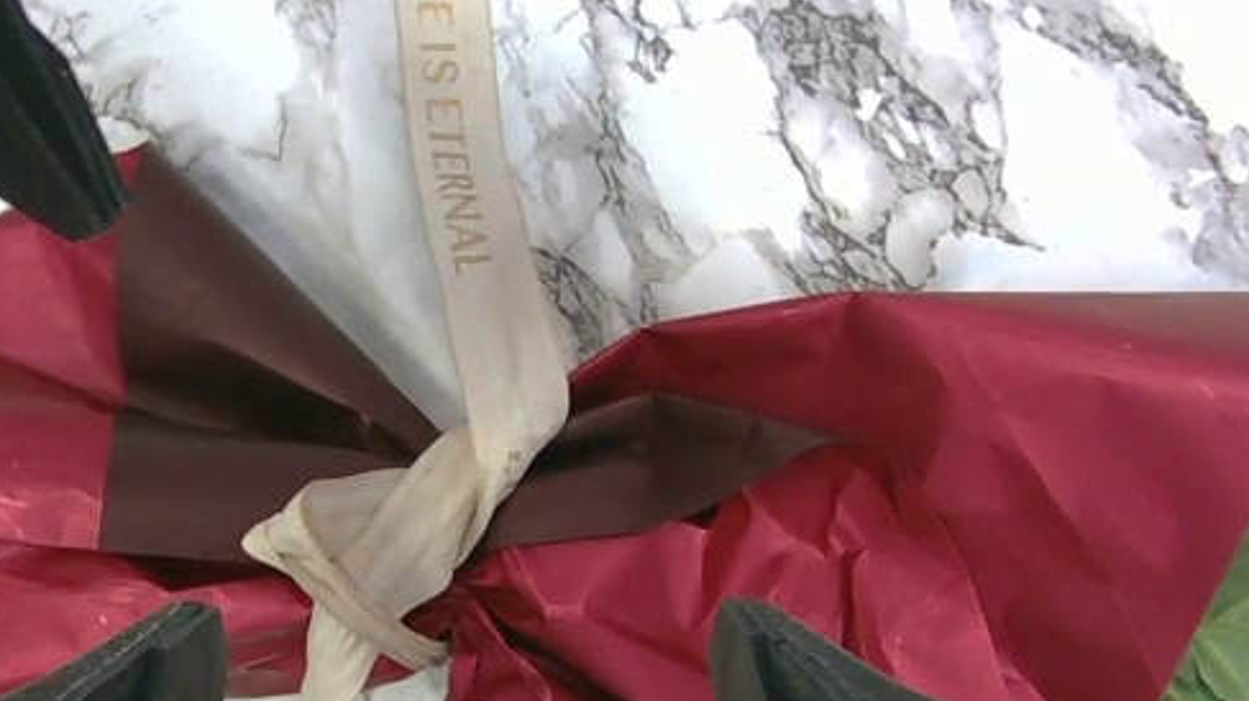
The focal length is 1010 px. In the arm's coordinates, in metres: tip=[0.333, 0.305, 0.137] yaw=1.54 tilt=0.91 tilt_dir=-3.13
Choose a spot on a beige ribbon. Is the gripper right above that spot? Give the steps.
Beige ribbon: pixel (374, 541)
Going straight down, the gripper lands at: (499, 598)
Error right in the picture ≈ -0.025 m
Error up in the picture ≈ 0.013 m
Picture right, in the arm's axes = (cos(yaw), sin(yaw)) = (cos(1.54), sin(1.54)) = (0.031, 1.000)
Picture up, in the arm's axes = (-sin(yaw), cos(yaw)) = (-1.000, 0.031)
Move = error right × picture right + error up × picture up = -0.025 × (0.031, 1.000) + 0.013 × (-1.000, 0.031) = (-0.014, -0.025) m
Target = tip + move = (0.333, 0.305) + (-0.014, -0.025) = (0.319, 0.280) m
Length of the move = √((-0.014)² + (-0.025)²) = 0.029 m
Lined up (within 0.02 m)? 0.029 ≥ 0.02, so no
